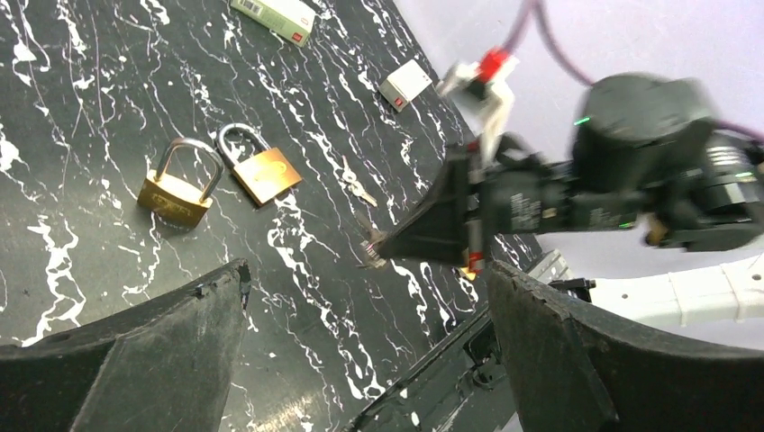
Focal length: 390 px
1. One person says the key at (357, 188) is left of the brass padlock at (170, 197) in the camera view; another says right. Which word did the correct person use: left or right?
right
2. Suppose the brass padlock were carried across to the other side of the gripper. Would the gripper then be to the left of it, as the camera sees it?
yes
